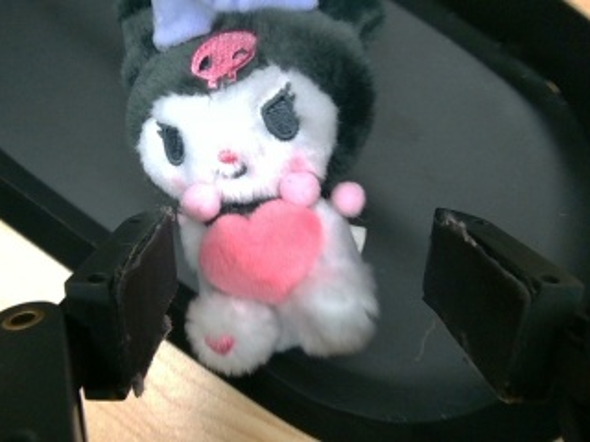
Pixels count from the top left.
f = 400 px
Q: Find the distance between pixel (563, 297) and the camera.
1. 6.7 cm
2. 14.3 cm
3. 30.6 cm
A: 1. 6.7 cm
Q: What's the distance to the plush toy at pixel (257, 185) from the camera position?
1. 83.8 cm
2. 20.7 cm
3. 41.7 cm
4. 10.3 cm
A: 4. 10.3 cm
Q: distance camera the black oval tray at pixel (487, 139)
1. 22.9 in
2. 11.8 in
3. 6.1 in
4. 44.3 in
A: 3. 6.1 in
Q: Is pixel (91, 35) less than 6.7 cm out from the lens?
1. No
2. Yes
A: 1. No
